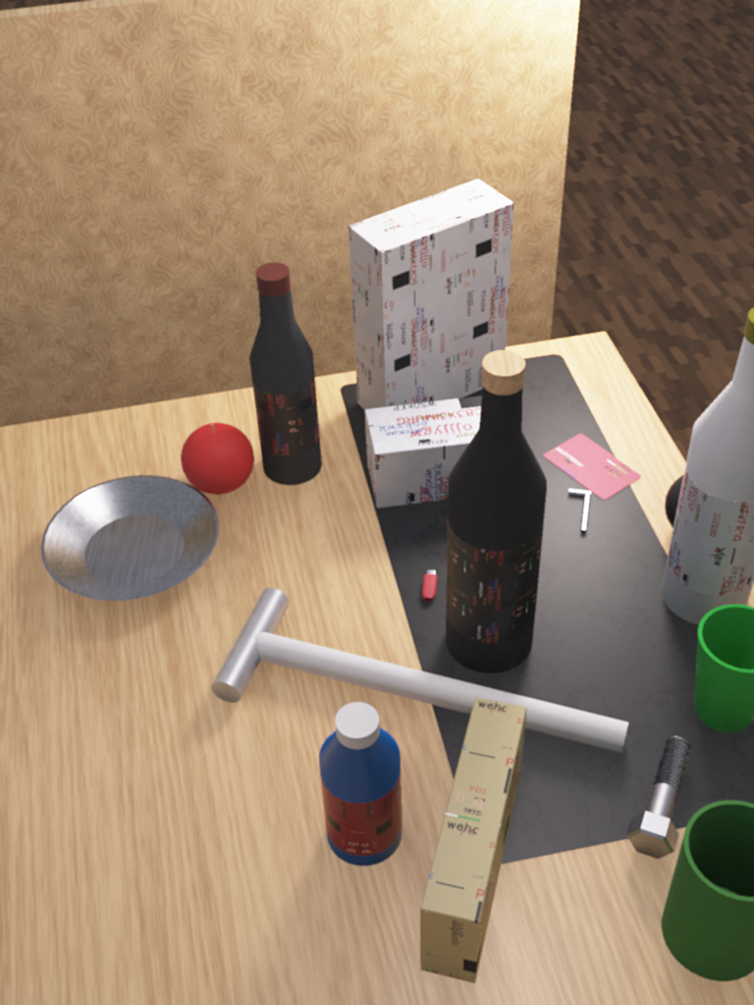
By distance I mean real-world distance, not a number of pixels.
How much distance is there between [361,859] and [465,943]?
123 millimetres

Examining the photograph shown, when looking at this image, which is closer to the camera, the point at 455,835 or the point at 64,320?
the point at 455,835

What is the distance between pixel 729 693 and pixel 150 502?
0.573m

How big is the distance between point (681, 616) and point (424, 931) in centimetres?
40.1

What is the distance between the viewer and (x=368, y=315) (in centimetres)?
119.7

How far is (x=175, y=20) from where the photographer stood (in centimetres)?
124.4

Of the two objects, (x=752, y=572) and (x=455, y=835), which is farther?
(x=752, y=572)

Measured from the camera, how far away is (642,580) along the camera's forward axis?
1.107 meters

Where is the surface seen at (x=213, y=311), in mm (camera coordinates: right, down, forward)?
(-201, -234, 1490)

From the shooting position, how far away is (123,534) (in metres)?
1.165

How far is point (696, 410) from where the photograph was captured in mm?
2492

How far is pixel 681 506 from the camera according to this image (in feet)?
3.319

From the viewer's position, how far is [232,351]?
1536mm

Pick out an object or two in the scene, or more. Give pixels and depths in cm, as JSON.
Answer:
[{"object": "cup", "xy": [720, 680], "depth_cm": 93.6}, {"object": "plug", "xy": [429, 586], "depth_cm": 109.9}]

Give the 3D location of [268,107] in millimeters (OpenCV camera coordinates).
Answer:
(-119, -433, 1328)

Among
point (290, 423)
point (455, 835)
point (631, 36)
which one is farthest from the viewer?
point (631, 36)

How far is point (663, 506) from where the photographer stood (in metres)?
1.177

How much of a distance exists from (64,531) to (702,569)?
58.7 centimetres
